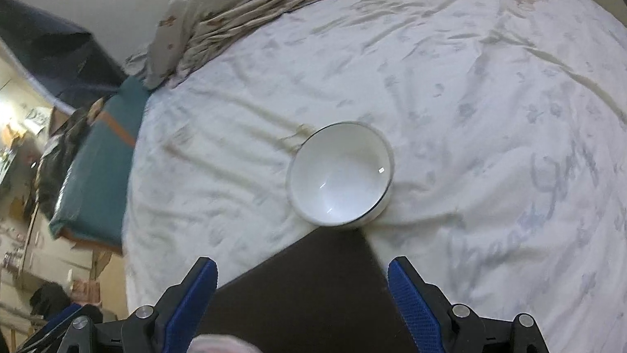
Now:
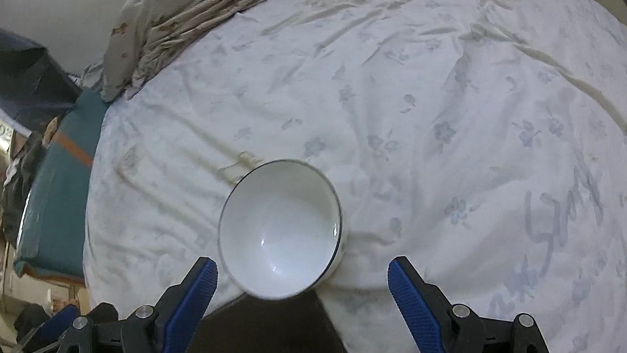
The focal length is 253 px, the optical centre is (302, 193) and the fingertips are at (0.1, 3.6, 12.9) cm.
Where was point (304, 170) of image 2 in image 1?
[362, 130]
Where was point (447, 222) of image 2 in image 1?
[470, 175]
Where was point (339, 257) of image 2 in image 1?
[387, 199]
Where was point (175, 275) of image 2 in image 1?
[228, 232]
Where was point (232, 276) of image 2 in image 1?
[303, 213]
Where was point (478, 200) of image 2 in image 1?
[494, 160]
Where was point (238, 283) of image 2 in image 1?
[309, 219]
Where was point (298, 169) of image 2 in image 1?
[357, 129]
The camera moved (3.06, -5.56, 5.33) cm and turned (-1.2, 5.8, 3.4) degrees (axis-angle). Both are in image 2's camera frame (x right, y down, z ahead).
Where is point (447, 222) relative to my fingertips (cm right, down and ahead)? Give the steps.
In image 1: (470, 175)
Lens distortion: too large to triangulate
Depth by eye ≈ 17.7 cm
Right of the camera ≈ 11.6 cm
Down from the camera ≈ 2.3 cm
Offset = (right, down, depth) − fingertips = (11.6, 2.3, 17.7) − (0.1, 3.6, 12.9) = (11.5, -1.3, 4.8) cm
Would the fingertips close on that exact spot? no
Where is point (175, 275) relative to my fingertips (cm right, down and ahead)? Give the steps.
In image 1: (228, 232)
Lens distortion: too large to triangulate
Depth by eye ≈ 31.2 cm
Right of the camera ≈ -17.9 cm
Down from the camera ≈ 11.6 cm
Offset = (right, down, depth) − fingertips = (-17.9, 11.6, 31.2) − (0.1, 3.6, 12.9) = (-18.0, 8.0, 18.3) cm
Would the fingertips close on that exact spot? no
